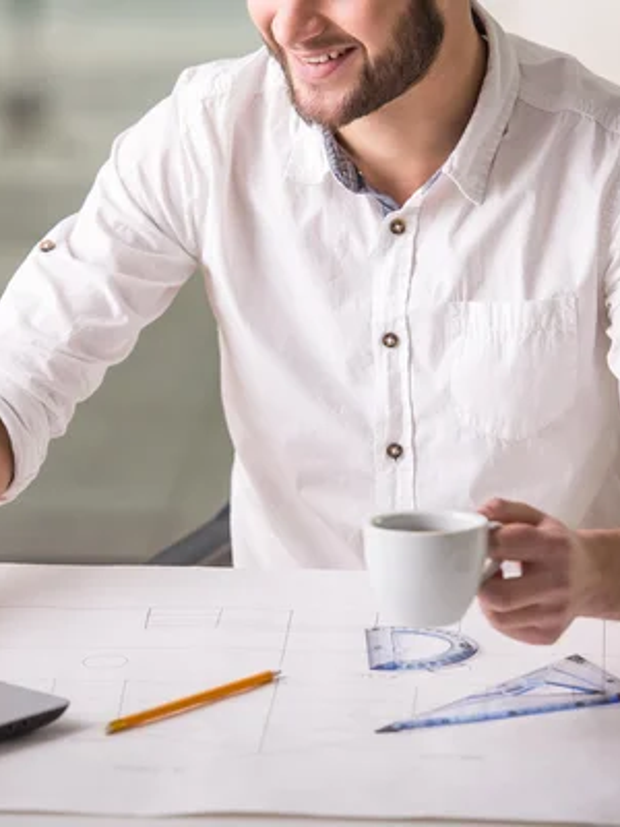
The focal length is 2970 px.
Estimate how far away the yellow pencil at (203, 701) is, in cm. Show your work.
Opposite edges: (106, 730), (279, 674)
Real span across the line of sight ≈ 14.0 cm
Span in pixels = √((279 − 106)² + (730 − 674)²) = 182 px
Depth = focal length × real span ÷ span in pixels = 2970 × 14.0 ÷ 182 = 228.5 cm
